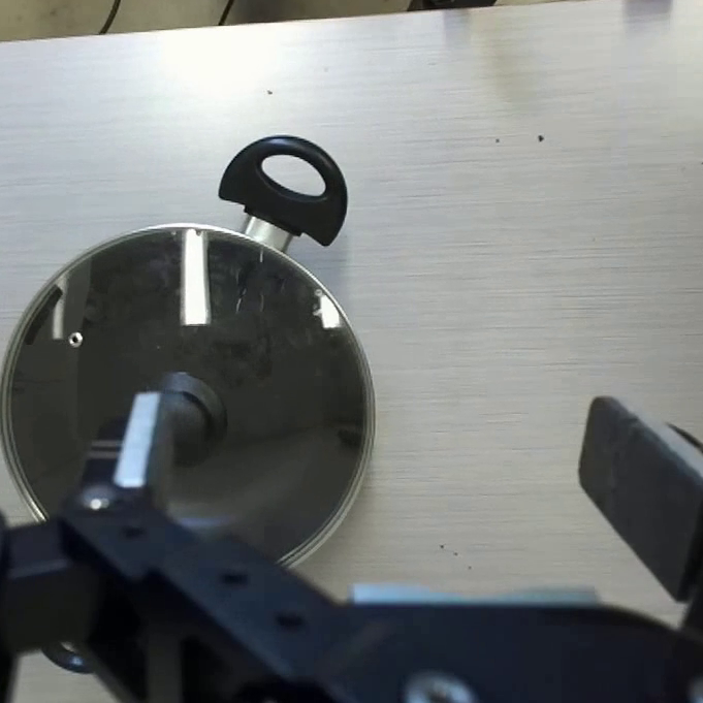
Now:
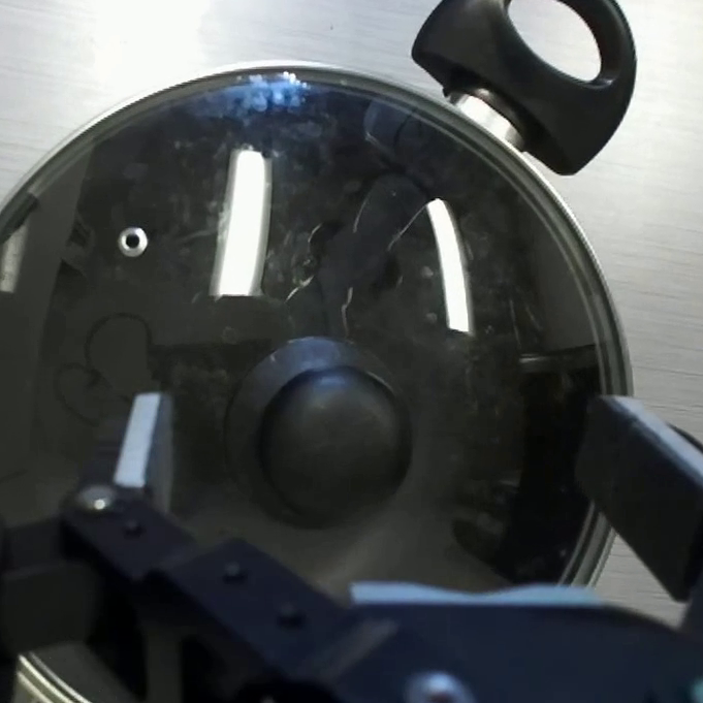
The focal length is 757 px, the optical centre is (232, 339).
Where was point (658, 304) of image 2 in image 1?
[467, 284]
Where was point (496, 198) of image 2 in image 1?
[264, 280]
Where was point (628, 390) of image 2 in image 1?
[352, 373]
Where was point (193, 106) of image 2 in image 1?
[95, 265]
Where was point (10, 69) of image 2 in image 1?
[29, 220]
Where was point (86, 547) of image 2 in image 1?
on the gripper
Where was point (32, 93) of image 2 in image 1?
[44, 231]
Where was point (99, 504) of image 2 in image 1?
on the gripper
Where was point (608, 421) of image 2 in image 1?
on the gripper
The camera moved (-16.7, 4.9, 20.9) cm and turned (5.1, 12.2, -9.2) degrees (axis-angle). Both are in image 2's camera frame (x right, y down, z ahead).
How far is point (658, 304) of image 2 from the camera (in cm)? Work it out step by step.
In image 1: (467, 284)
Lens distortion: small
Corrected for the turn = (467, 284) rotated by (-5.1, -12.2, 9.2) degrees = (299, 376)
Disparity in x = 299 - 658 = -359 px
Pixels from centre = 299 - 232 = 67 px
Depth = (focal length * move right - pixels from centre * move ahead) / disparity = (757 * (-16.7) - 67 * 20.9) / (-359) = (-12641.9 - 1400.3) / (-359) = -14042.2 / (-359) = 39.1 cm
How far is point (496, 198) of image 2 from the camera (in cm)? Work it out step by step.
In image 1: (264, 280)
Lens distortion: small
Corrected for the turn = (264, 280) rotated by (-5.1, -12.2, 9.2) degrees = (106, 340)
Disparity in x = 106 - 496 = -390 px
Pixels from centre = 106 - 232 = -126 px
Depth = (focal length * move right - pixels from centre * move ahead) / disparity = (757 * (-16.7) - (-126) * 20.9) / (-390) = (-12641.9 - (-2633.4)) / (-390) = -10008.5 / (-390) = 25.7 cm
